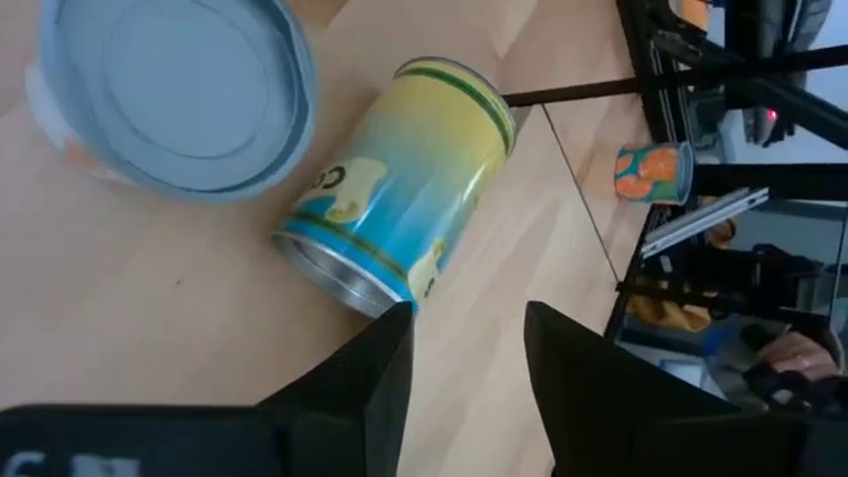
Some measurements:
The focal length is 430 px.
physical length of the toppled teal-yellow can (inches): 4.7
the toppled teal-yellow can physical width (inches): 2.2
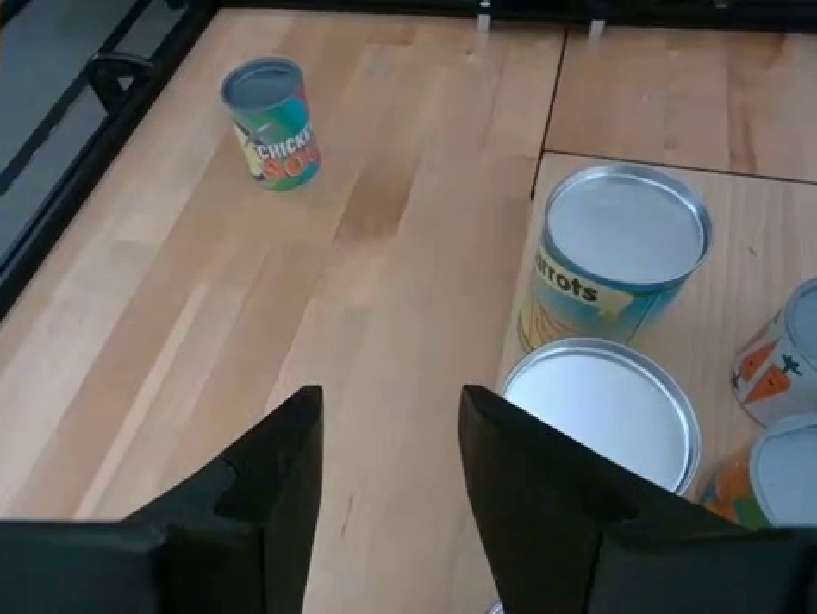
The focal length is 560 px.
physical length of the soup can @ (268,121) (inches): 4.2
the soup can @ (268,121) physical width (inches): 2.3
